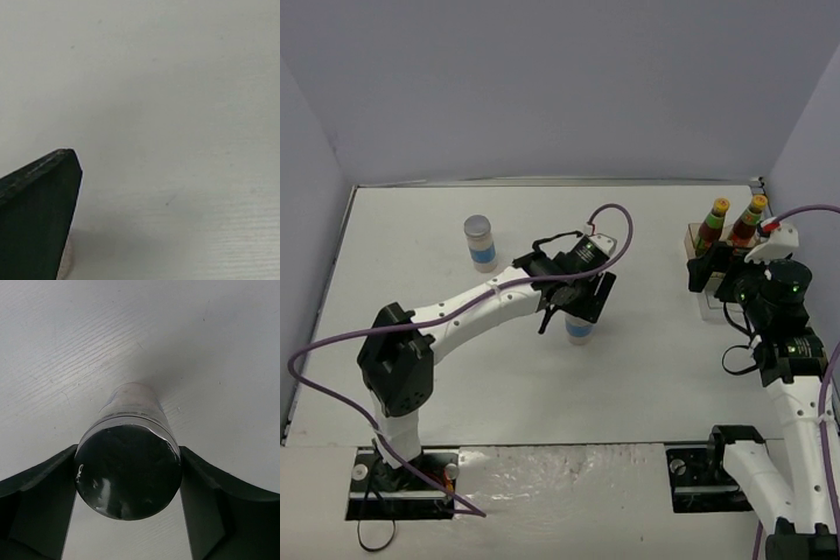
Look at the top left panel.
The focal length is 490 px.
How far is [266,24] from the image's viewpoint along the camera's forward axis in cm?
44.1

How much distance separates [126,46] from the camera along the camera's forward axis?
1.628ft

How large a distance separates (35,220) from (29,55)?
1.452ft

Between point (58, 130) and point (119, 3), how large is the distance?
14.7cm

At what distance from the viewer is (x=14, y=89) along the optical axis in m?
0.54

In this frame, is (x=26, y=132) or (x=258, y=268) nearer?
(x=258, y=268)

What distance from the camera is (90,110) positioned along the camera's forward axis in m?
0.49

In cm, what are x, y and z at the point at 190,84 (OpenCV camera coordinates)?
(4.7, -5.2, 45.4)

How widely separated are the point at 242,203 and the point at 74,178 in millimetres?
271

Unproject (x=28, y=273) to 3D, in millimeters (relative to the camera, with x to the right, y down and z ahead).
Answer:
(-25, 30, 122)

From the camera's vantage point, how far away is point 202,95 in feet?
1.46

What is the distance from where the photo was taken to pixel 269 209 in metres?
0.39

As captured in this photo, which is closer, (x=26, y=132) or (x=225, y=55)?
(x=225, y=55)

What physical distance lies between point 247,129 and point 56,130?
189 mm

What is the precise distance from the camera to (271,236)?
0.38m

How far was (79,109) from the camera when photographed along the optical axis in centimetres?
49.5

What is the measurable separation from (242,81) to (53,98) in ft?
0.64

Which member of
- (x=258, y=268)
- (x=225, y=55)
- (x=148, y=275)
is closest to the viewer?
(x=258, y=268)

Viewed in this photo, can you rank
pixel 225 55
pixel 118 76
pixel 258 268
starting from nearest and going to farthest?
pixel 258 268, pixel 225 55, pixel 118 76

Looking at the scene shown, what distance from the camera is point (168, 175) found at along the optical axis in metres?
0.43

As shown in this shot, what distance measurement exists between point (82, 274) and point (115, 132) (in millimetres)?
125

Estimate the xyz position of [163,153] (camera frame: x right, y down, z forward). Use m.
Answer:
(0.021, 0.011, 0.443)
